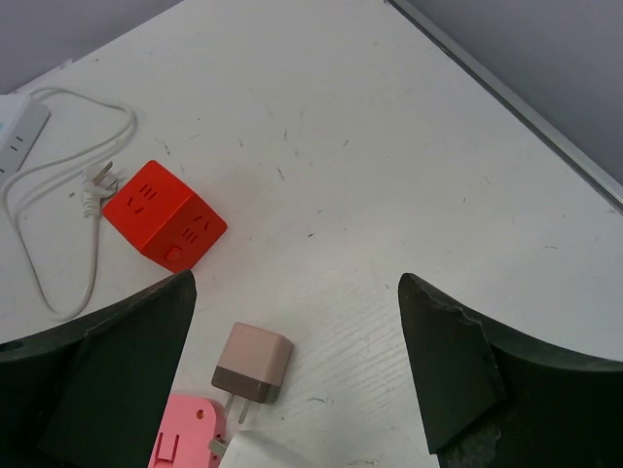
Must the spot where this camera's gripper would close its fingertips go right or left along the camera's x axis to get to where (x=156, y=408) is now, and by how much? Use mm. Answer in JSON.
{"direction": "left", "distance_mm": 41}

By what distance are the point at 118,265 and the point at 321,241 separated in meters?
0.187

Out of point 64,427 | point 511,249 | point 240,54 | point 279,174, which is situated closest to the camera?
point 64,427

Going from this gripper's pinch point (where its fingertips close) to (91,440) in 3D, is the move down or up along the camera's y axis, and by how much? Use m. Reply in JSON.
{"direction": "down", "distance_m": 0.027}

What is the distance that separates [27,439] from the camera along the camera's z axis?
6.6cm

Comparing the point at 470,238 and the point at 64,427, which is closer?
the point at 64,427

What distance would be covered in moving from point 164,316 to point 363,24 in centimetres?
38.2

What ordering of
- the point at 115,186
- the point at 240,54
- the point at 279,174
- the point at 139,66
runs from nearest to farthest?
the point at 279,174, the point at 115,186, the point at 240,54, the point at 139,66

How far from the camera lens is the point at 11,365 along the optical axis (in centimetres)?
6.0

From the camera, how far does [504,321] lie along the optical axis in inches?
9.69

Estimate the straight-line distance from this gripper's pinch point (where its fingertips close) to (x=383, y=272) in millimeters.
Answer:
143

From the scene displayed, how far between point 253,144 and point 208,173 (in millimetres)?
50

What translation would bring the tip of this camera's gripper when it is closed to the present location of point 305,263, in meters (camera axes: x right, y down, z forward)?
(0.001, 0.002, 0.148)

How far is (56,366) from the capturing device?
0.070m

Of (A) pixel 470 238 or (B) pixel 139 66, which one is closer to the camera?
(A) pixel 470 238

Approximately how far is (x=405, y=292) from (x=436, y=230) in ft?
0.508

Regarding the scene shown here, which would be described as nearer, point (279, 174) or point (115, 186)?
point (279, 174)

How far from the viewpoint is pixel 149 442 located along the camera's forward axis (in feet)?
0.363

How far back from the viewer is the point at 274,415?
257mm

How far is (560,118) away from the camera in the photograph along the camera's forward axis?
313 mm

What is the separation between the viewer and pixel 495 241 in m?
0.268

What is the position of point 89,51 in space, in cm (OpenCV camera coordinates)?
(-30.6, -25.9, 51.8)

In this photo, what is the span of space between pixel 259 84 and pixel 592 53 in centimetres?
28.4

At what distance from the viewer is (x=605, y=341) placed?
228 mm

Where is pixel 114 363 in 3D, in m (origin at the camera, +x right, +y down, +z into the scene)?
(-0.047, 0.029, 0.090)

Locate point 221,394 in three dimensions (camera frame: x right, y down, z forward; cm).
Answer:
(-6.5, 11.0, 27.1)

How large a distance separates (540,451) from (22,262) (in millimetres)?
447
